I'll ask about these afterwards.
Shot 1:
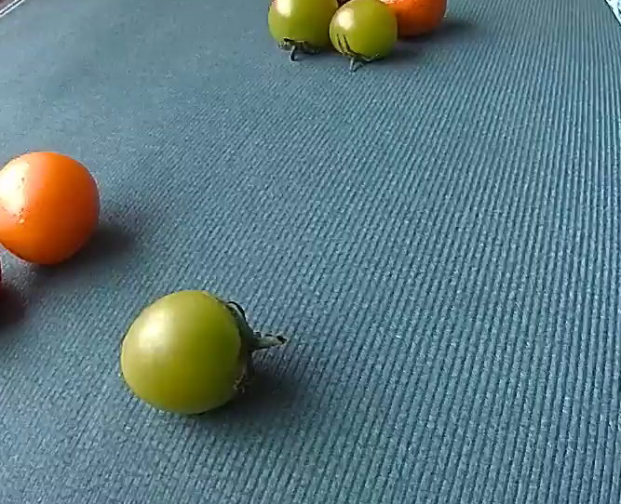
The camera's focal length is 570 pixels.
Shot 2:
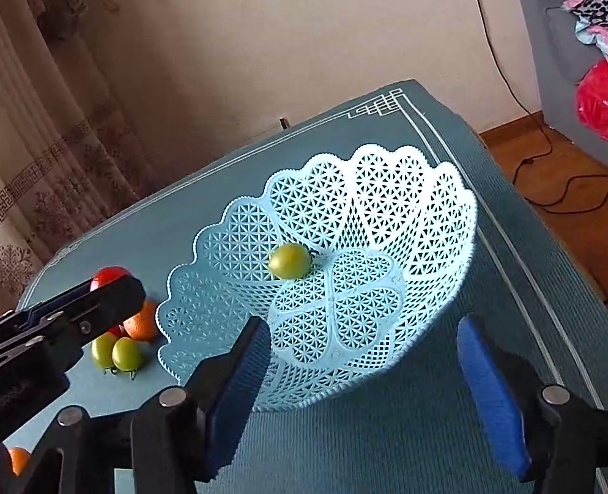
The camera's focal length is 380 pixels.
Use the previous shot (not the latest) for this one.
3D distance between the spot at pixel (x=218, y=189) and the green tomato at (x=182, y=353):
0.09m
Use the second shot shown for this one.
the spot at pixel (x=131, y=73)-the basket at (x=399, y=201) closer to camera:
the basket at (x=399, y=201)
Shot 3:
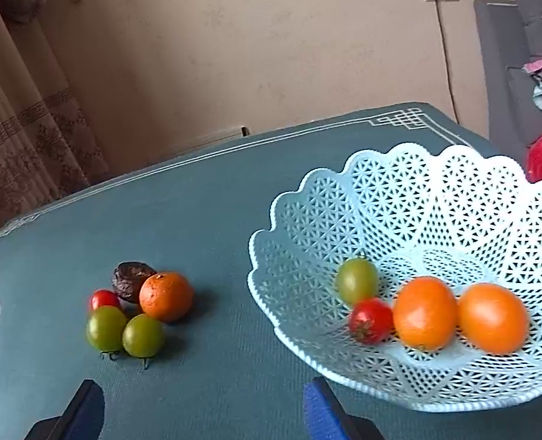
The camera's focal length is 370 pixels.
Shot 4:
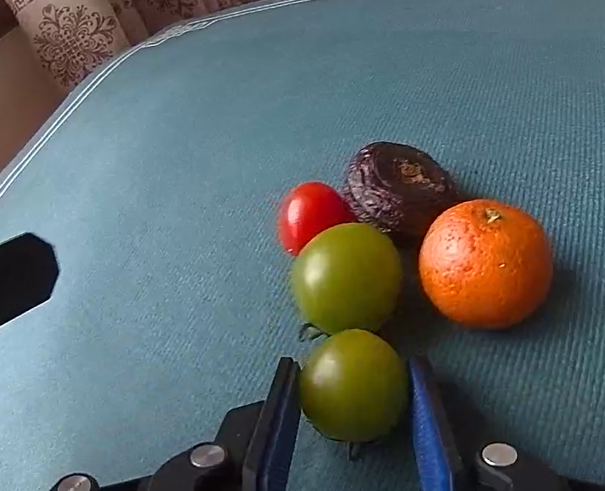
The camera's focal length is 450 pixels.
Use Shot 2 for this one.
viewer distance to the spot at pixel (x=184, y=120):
1.46m
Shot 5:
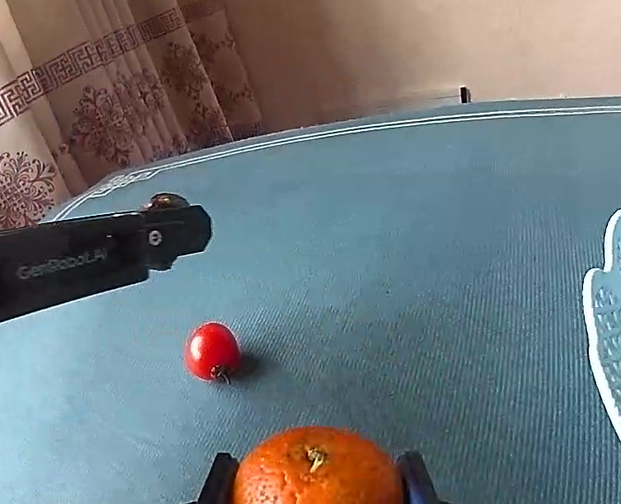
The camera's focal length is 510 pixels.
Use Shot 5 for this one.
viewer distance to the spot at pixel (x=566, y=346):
0.21m
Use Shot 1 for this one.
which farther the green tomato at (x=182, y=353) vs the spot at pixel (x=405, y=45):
the spot at pixel (x=405, y=45)
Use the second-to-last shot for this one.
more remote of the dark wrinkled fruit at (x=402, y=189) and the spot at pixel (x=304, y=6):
the spot at pixel (x=304, y=6)
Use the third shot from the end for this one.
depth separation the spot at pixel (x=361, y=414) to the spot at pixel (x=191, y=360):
0.06m
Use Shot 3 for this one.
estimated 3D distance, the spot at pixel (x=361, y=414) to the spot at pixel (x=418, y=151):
0.20m
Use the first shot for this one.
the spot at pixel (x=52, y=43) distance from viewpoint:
0.35m
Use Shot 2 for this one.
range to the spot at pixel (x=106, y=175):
1.14m
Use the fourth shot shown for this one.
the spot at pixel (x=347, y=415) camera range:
0.11m
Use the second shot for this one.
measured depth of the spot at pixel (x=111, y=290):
0.15m
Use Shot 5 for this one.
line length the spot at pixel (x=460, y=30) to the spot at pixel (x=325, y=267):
1.19m
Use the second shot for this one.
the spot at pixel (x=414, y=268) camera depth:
0.24m
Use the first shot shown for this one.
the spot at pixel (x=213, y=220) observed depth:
0.18m
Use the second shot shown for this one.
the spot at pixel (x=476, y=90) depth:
1.40m
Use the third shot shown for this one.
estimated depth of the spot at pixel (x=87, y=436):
0.08m
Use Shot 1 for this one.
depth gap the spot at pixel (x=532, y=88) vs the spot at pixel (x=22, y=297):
0.05m
